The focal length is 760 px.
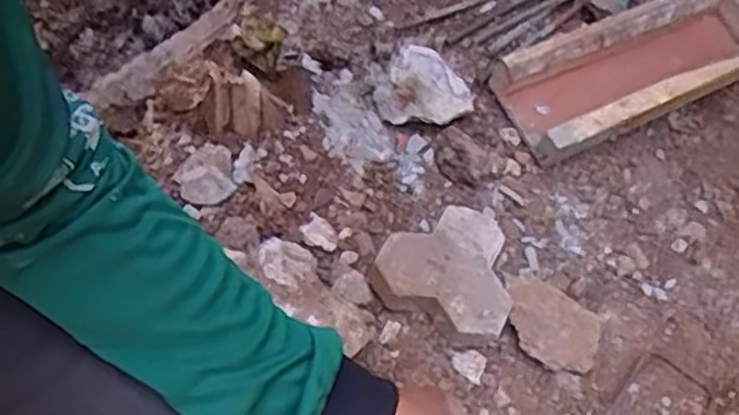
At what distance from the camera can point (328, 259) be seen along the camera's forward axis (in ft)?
3.675

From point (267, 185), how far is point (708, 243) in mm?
694

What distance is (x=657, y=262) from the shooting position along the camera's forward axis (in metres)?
1.184

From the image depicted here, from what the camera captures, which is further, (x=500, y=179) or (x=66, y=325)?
(x=500, y=179)

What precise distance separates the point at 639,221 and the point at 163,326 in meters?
0.947

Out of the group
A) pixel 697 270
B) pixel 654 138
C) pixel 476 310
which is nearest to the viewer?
pixel 476 310

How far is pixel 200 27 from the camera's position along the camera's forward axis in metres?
1.806

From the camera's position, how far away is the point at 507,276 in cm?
112.8

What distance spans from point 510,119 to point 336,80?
29.6 centimetres

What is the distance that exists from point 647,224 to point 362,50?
0.565m

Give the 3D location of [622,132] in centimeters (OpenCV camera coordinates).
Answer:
(42.9, -12.7, 129.4)

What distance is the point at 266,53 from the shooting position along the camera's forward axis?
1.129m

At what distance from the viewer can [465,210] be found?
44.33 inches

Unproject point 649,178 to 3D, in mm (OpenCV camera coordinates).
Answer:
(462, -48, 1260)

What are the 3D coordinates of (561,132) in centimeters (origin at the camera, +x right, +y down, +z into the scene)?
(29.5, -11.5, 117.4)

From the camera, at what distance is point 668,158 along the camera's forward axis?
4.250 feet

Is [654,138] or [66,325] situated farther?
[654,138]

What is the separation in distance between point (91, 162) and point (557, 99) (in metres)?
0.992

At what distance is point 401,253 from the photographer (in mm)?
1072

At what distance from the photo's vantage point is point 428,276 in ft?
3.475

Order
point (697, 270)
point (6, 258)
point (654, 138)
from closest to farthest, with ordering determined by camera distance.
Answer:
point (6, 258), point (697, 270), point (654, 138)

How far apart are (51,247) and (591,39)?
3.509 feet

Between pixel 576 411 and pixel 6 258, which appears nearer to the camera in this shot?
pixel 6 258
